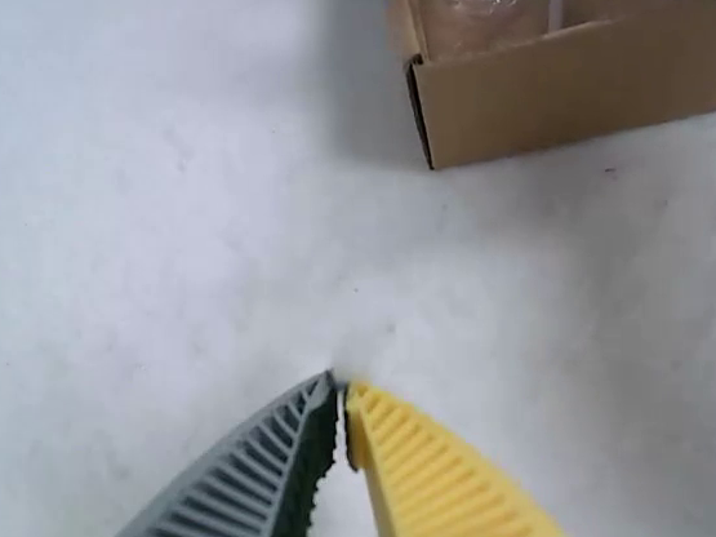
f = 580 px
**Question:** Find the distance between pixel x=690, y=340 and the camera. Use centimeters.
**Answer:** 16.2 cm

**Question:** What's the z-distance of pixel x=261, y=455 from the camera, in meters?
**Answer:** 0.103 m

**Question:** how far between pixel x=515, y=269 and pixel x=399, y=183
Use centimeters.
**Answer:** 5.3 cm

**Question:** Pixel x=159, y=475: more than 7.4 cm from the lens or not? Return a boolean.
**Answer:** true

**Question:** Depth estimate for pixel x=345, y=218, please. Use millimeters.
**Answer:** 208 mm

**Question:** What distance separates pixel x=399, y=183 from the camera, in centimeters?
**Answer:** 20.9 cm

